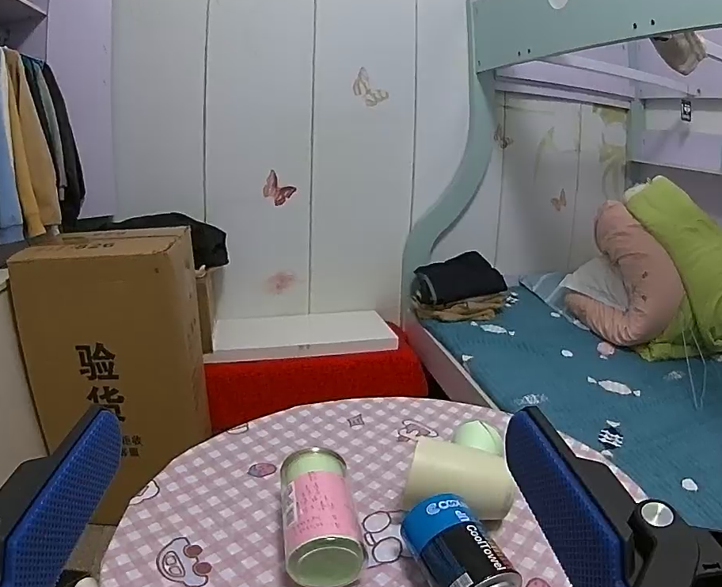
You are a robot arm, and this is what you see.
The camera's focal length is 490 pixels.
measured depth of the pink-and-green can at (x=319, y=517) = 0.36 m
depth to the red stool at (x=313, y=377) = 1.53 m
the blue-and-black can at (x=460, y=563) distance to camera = 0.32 m
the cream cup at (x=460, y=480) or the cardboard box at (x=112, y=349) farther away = The cardboard box
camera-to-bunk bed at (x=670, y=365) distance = 1.33 m
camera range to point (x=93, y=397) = 1.07 m
